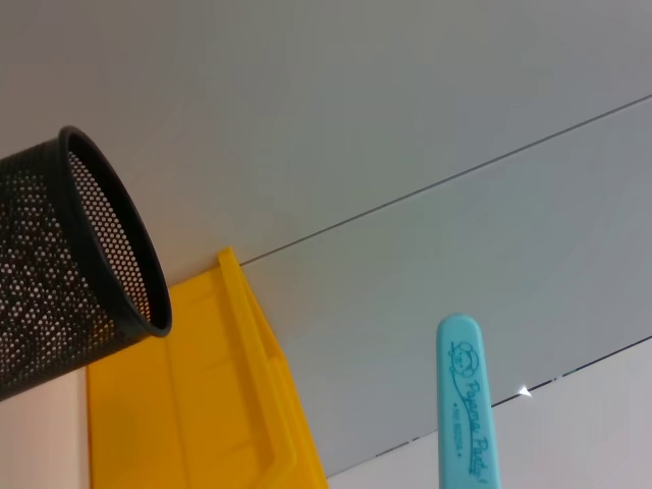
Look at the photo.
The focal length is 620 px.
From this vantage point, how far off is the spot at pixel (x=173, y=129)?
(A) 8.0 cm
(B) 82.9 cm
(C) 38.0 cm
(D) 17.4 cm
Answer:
C
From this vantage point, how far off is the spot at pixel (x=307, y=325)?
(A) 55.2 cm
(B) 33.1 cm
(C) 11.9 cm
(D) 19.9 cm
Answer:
A
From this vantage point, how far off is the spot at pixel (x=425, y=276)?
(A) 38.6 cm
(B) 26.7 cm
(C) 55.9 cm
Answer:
C
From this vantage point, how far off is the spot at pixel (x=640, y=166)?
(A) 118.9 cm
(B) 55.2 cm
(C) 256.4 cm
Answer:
B
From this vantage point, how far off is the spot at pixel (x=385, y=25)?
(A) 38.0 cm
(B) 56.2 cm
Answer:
A
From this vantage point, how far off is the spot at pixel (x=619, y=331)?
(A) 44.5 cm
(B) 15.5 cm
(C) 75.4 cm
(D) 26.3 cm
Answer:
C
